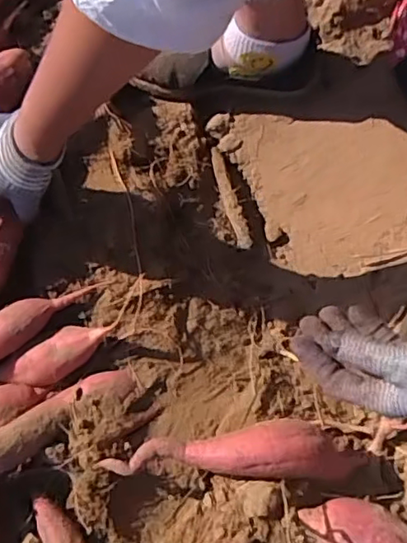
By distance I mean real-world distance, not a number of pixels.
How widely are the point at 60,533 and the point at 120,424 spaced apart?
0.112m

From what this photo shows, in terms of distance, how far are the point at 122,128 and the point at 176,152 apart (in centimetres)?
7.1

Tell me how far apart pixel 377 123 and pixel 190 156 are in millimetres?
212

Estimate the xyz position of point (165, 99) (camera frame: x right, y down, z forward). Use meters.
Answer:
(-0.050, -0.208, 0.702)

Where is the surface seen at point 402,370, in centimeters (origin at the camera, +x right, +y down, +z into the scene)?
(12.3, 6.2, 39.4)

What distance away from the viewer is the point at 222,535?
0.557 metres

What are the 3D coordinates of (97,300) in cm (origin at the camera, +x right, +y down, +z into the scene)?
(-11.4, 3.0, 60.6)

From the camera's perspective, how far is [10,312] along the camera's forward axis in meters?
0.574

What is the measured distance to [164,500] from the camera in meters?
0.598

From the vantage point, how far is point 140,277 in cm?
61.0

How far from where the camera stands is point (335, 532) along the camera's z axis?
1.798ft

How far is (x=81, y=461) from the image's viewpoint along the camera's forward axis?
1.821 feet

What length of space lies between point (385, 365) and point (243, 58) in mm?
376

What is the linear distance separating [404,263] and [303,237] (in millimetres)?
107

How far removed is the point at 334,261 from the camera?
68.0 centimetres

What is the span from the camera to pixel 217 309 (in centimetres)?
63.8

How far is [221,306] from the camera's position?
640 mm
